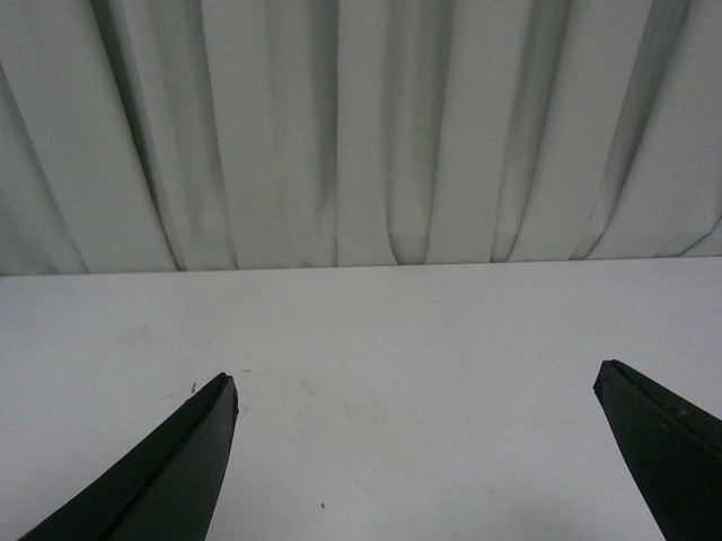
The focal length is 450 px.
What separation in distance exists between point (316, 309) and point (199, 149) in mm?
239

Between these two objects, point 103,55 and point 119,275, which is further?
point 119,275

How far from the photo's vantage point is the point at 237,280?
63.6cm

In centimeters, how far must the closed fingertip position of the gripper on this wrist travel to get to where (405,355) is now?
41.0

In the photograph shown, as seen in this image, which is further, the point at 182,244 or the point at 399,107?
the point at 182,244

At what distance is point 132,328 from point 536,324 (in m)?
0.495

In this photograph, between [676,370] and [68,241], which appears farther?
[68,241]

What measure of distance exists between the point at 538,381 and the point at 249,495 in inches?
11.90

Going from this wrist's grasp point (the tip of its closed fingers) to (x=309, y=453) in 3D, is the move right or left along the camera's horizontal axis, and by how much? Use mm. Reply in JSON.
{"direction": "left", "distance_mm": 53}

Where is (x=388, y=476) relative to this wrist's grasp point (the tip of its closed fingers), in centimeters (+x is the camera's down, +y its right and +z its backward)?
(14.4, 1.5, -27.2)

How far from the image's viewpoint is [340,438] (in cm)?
40.6

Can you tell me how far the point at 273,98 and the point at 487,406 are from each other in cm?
38.4

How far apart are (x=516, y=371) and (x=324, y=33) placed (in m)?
0.403

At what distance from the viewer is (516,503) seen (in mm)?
350

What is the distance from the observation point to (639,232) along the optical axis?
59.8 centimetres

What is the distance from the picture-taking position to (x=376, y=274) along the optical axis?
0.629 meters

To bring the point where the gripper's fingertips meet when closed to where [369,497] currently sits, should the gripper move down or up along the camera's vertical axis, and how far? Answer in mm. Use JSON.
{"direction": "down", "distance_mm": 154}

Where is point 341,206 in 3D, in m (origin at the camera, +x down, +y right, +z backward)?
(-0.084, -0.025, -0.546)

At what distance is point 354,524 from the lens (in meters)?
0.337

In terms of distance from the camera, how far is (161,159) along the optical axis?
518mm

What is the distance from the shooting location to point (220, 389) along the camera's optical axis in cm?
9.5

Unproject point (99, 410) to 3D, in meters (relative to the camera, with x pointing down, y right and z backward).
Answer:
(0.133, -0.258, -0.439)

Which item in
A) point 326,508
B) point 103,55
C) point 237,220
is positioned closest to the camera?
point 326,508

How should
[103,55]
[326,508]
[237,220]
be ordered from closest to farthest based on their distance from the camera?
[326,508]
[103,55]
[237,220]

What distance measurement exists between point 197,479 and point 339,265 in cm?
53.7

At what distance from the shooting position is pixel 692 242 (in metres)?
0.619

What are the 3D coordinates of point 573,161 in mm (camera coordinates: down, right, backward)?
(-133, 246, -519)
